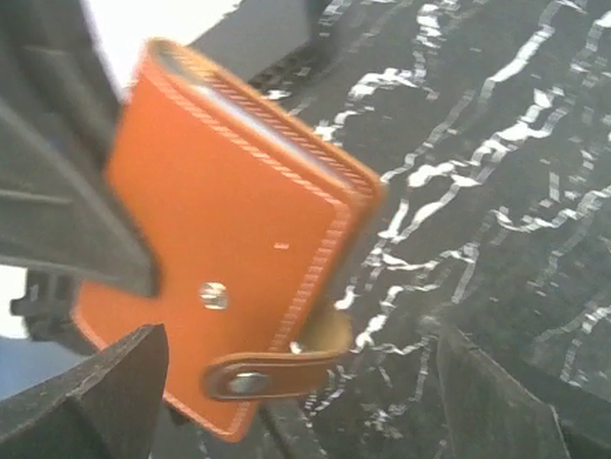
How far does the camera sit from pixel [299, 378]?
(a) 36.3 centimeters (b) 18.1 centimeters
b
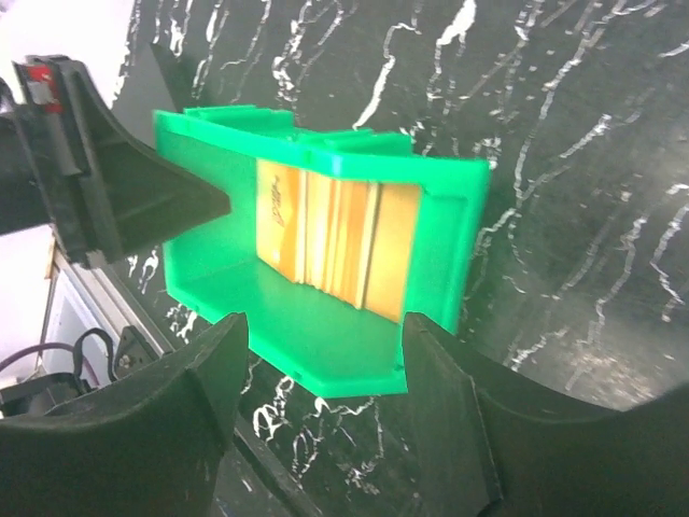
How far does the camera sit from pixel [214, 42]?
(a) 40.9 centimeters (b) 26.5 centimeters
a
